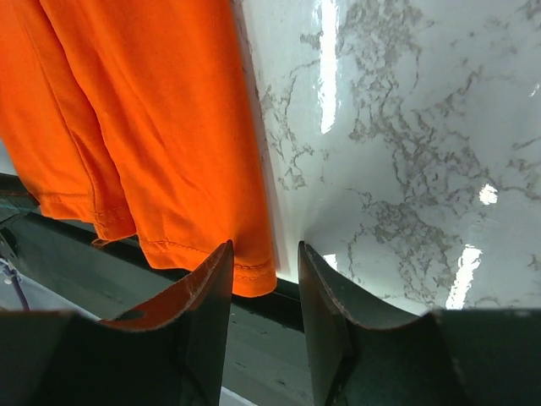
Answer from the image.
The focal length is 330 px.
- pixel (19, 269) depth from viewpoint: 17 inches
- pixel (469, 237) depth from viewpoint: 4 inches
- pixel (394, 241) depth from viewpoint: 5 inches
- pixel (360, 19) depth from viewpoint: 4 inches
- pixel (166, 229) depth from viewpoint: 7 inches
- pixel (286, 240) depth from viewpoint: 6 inches
